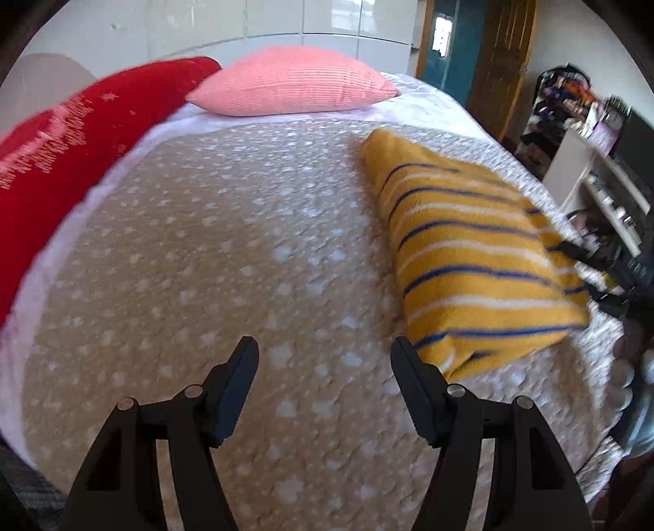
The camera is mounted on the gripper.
Q: Need to know the nearer one: the yellow striped garment at (470, 262) or the surface at (423, 399).
A: surface at (423, 399)
Q: Can you tell how far the surface at (317, 203) is from the camera? Use cm. Leave out the unit.
A: 27.2
Q: Camera distance of the surface at (272, 378)? Use cm. Leave out the unit.
A: 16.0
